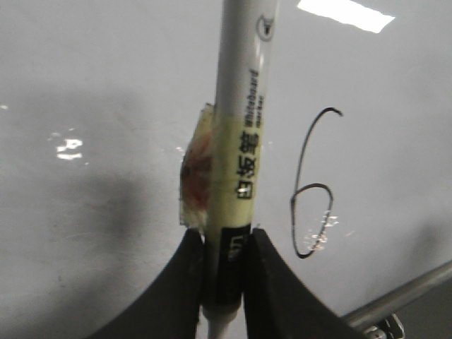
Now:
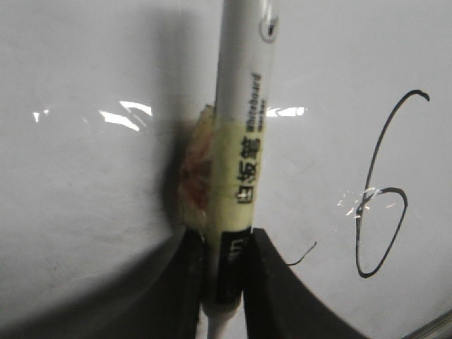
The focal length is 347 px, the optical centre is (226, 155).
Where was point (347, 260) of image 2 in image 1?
[285, 242]
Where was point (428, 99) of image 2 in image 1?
[341, 115]
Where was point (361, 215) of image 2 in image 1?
[294, 204]
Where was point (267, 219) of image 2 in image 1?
hidden
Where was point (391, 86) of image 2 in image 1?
[310, 104]
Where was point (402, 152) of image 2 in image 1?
[324, 155]
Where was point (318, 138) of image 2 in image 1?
hidden
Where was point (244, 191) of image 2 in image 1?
moved
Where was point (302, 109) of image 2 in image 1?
hidden
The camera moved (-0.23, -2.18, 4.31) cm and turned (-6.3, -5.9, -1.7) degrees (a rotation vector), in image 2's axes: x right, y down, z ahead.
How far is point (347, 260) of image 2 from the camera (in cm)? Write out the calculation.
Same point in image 1: (285, 242)
Lens distortion: small
With the camera's turn undone = (285, 242) rotated by (6.3, 5.9, 1.7) degrees = (319, 206)
Shift in y = 206 − 260 = -54 px
Pixels from centre = 206 − 155 = 51 px
Depth = (focal length × move down − pixels from centre × move ahead) ÷ shift = (347 × (-2.18) − 51 × 4.31) ÷ (-54) = (-756.46 − 219.81) ÷ (-54) = -976.27 ÷ (-54) = 18.1 cm
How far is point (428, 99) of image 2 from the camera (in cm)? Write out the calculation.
Same point in image 1: (341, 115)
Lens distortion: small
With the camera's turn undone = (341, 115) rotated by (6.3, 5.9, 1.7) degrees = (387, 77)
Shift in x = 387 − 428 = -41 px
Pixels from centre = 387 − 226 = 161 px
Depth = (focal length × move right − pixels from centre × move ahead) ÷ shift = (347 × (-0.23) − 161 × 4.31) ÷ (-41) = (-79.81 − 693.91) ÷ (-41) = -773.72 ÷ (-41) = 18.9 cm
